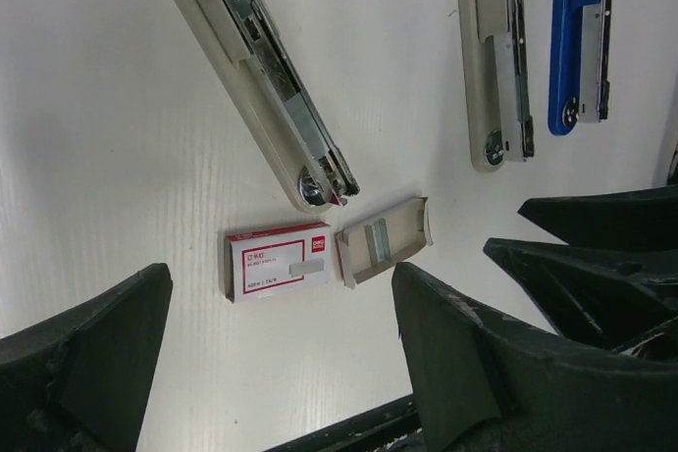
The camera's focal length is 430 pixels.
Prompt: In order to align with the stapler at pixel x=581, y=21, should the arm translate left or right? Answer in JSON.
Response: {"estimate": "right"}

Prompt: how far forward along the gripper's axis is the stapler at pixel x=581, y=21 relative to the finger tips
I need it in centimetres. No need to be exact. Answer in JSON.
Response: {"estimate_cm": 26}

